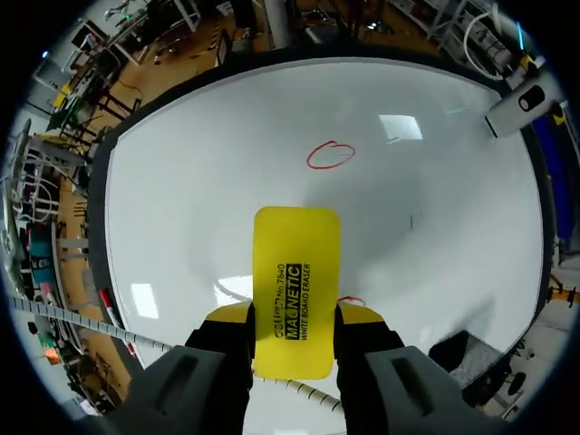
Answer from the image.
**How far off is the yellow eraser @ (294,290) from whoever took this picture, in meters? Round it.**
0.09 meters.

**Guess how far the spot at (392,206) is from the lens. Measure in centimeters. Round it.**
17 centimeters.

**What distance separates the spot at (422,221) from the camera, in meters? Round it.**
0.17 meters.

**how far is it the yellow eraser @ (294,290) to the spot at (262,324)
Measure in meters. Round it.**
0.03 meters.

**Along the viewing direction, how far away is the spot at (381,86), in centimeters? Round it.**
18 centimeters.

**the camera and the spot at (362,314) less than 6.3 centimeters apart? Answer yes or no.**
No.

